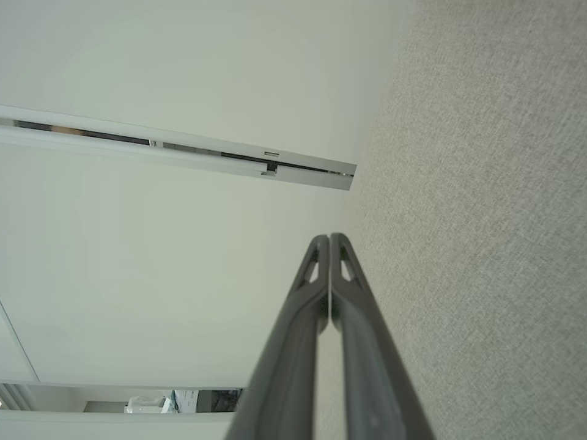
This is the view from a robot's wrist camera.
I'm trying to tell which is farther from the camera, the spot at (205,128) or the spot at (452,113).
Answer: The spot at (205,128).
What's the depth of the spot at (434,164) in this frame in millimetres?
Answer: Approx. 234mm.
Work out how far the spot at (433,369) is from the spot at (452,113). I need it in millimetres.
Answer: Approx. 188mm.
